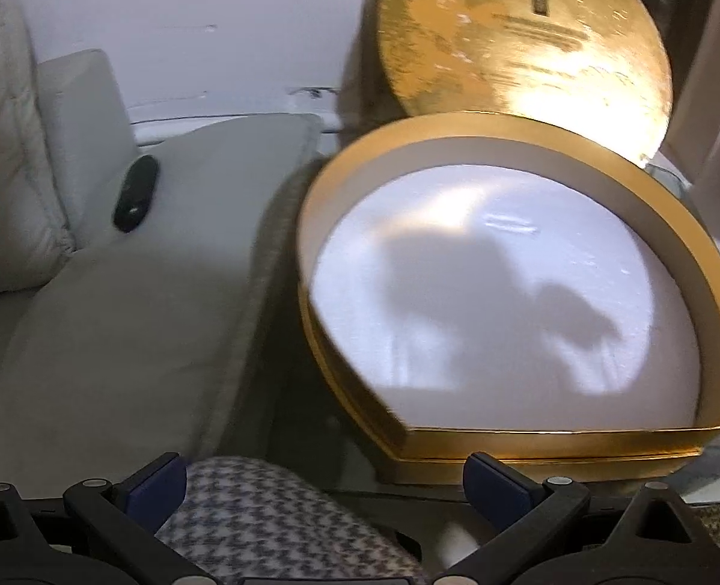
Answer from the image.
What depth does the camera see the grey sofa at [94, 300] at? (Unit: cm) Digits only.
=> 34.6
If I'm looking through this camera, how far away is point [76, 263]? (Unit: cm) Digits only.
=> 39.5
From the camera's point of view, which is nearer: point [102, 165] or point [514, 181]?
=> point [514, 181]
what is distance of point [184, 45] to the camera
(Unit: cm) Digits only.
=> 48.7
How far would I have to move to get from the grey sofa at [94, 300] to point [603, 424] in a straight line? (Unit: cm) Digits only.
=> 42.5
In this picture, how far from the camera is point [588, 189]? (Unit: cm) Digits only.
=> 42.4
